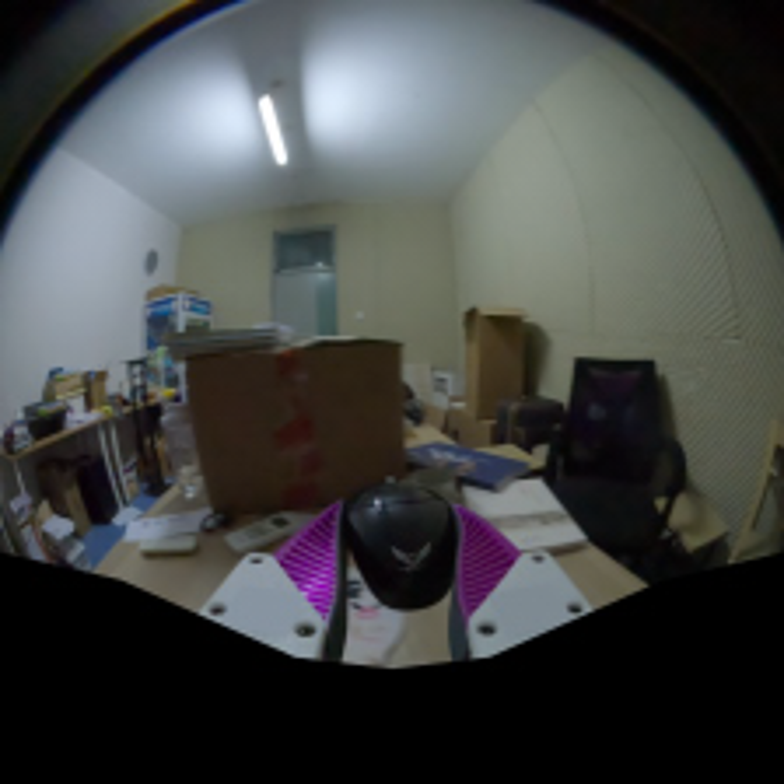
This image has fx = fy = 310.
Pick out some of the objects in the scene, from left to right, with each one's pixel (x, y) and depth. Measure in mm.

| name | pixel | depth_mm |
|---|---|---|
| clear plastic bottle | [176, 421] | 558 |
| white remote control | [278, 526] | 468 |
| brown cardboard box | [320, 421] | 552 |
| brown cardboard box | [463, 428] | 2428 |
| blue book | [484, 470] | 641 |
| brown cardboard box | [495, 337] | 2116 |
| white paper stack | [526, 512] | 465 |
| black bag | [526, 421] | 1738 |
| black office chair | [614, 467] | 1069 |

